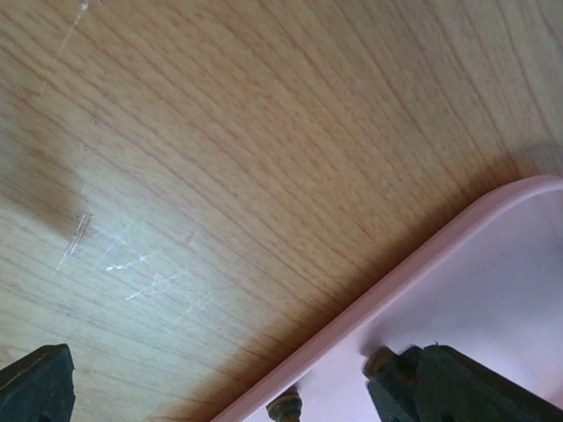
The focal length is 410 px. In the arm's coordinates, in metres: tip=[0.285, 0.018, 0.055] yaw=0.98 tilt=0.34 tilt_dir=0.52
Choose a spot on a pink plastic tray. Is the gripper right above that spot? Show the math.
Pink plastic tray: at (491, 289)
Spot straight below the gripper: (204, 258)
Gap right in the picture ≈ 0.127 m
Gap up in the picture ≈ -0.044 m
Picture right, in the arm's axes = (cos(yaw), sin(yaw)) = (cos(0.98), sin(0.98)) = (0.557, 0.830)
Picture up, in the arm's axes = (-sin(yaw), cos(yaw)) = (-0.830, 0.557)
Move = gap right * picture right + gap up * picture up = 0.127 * (0.557, 0.830) + (-0.044) * (-0.830, 0.557) = (0.107, 0.081) m
New position = tip + move = (0.285, 0.018) + (0.107, 0.081) = (0.392, 0.099) m
Distance to move = sqrt(0.107^2 + 0.081^2) = 0.134 m
Lined up (within 0.02 m)? 0.134 >= 0.02, so no
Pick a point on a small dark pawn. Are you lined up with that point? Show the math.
Small dark pawn: at (285, 408)
Spot straight below the gripper: (204, 258)
Gap right in the picture ≈ 0.028 m
Gap up in the picture ≈ -0.079 m
Picture right, in the arm's axes = (cos(yaw), sin(yaw)) = (cos(0.98), sin(0.98)) = (0.557, 0.830)
Picture up, in the arm's axes = (-sin(yaw), cos(yaw)) = (-0.830, 0.557)
Move = gap right * picture right + gap up * picture up = 0.028 * (0.557, 0.830) + (-0.079) * (-0.830, 0.557) = (0.081, -0.021) m
New position = tip + move = (0.285, 0.018) + (0.081, -0.021) = (0.366, -0.003) m
Distance to move = sqrt(0.081^2 + (-0.021)^2) = 0.084 m
Lined up (within 0.02 m)? 0.084 >= 0.02, so no
